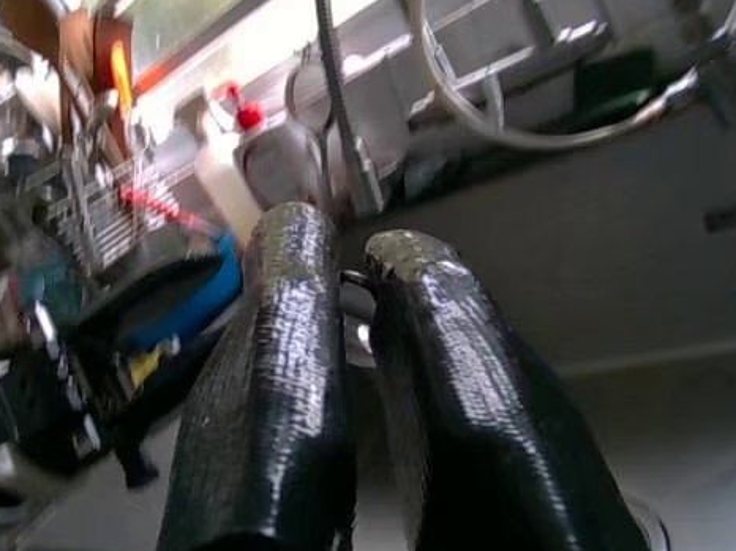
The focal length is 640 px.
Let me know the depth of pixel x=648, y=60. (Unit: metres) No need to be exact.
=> Around 0.46 metres.
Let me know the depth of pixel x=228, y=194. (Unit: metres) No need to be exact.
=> Around 0.66 metres.
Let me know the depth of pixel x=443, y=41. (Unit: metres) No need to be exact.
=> Around 0.57 metres.
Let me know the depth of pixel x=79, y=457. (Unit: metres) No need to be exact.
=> Around 0.27 metres.
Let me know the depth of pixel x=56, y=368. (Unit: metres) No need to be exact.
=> Around 0.25 metres.
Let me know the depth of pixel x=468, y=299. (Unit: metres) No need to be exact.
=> Around 0.07 metres.
